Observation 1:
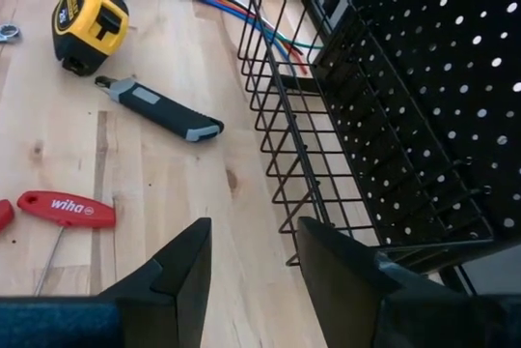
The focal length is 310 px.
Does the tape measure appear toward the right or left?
left
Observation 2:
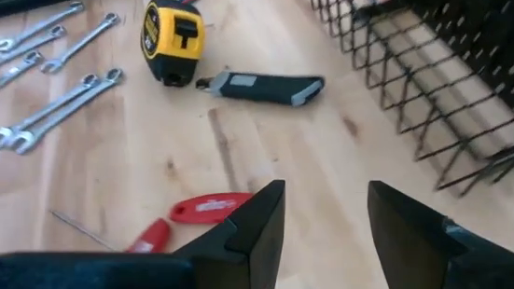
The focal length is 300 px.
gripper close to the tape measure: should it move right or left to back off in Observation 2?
right
